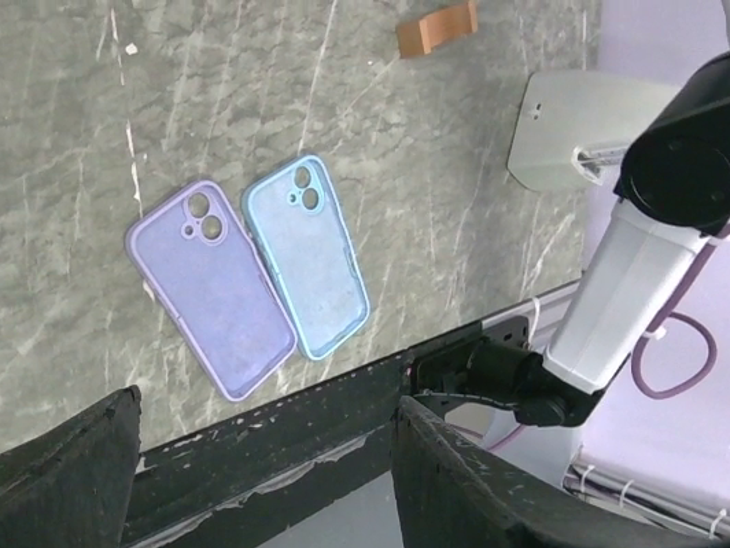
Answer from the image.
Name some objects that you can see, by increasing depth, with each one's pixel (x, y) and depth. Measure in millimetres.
1. purple phone case: [218, 293]; 417 mm
2. light blue phone case: [292, 214]; 445 mm
3. brown wooden block: [419, 37]; 466 mm

